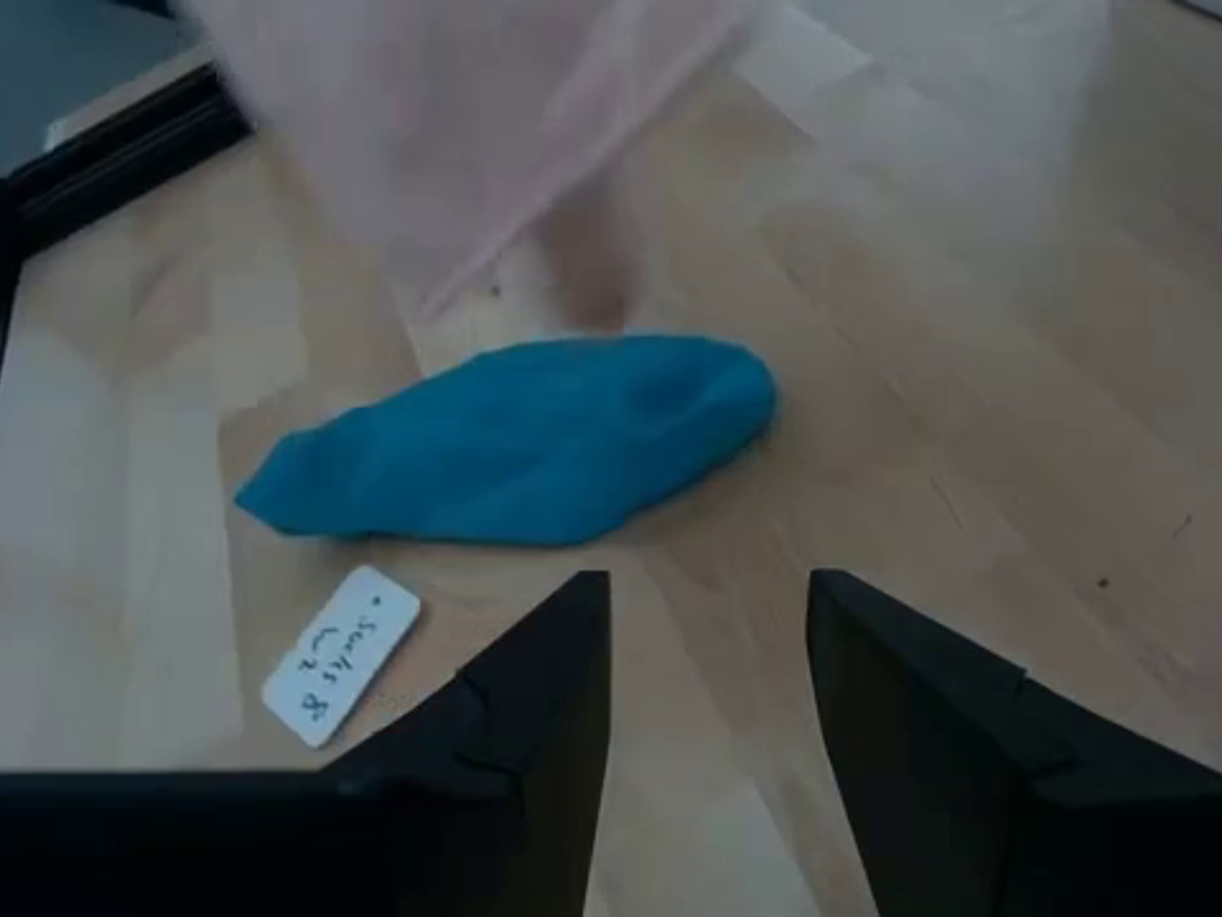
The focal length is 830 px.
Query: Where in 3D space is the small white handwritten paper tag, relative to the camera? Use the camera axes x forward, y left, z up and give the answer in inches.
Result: (10.2, 3.6, -2.4)
